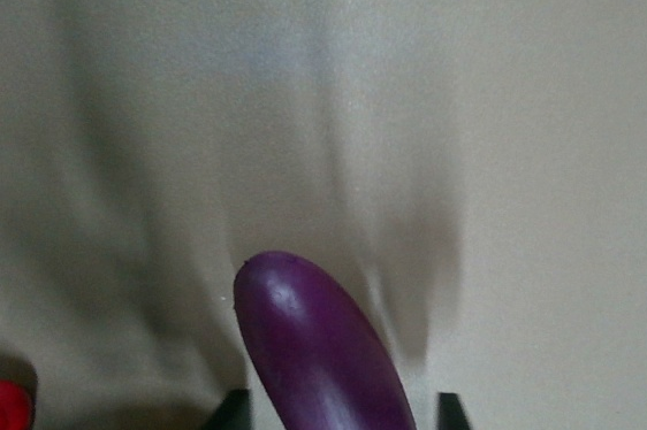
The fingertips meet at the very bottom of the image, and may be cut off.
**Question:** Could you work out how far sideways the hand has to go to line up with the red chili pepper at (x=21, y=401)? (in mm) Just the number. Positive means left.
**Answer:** 98

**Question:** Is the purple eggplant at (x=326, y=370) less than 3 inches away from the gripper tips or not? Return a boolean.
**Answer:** true

